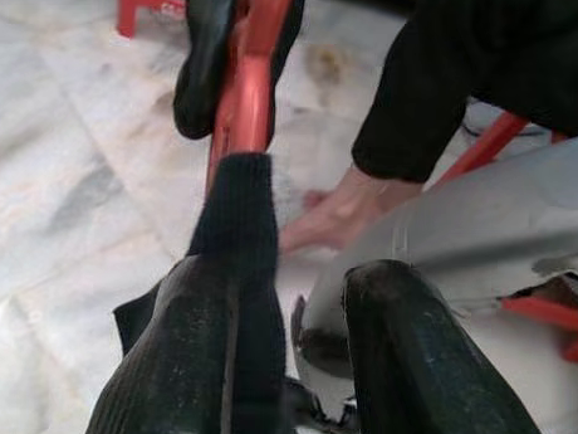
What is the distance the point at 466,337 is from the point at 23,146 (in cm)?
113.0

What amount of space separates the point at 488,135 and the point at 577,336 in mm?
462

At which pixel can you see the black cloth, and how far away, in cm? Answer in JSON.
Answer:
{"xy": [240, 223], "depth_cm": 10.1}

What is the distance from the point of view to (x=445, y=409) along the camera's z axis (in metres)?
0.060

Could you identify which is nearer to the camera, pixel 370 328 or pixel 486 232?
pixel 370 328

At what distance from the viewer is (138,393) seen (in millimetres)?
58

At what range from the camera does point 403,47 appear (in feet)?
2.274

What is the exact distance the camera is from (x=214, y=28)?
16.5cm

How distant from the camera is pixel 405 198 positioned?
891 mm

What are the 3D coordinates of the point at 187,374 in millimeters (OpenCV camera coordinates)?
(-12, 19, 60)

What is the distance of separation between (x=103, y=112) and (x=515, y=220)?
0.998m

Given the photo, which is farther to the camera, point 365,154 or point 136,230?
point 136,230

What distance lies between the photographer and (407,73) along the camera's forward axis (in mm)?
702

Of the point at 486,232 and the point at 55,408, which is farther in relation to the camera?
the point at 55,408

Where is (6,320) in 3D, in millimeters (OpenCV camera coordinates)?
(-483, 176, 820)

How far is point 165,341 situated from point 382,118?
28.92 inches

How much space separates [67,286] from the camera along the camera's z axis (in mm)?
873

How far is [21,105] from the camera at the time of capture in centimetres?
108.7
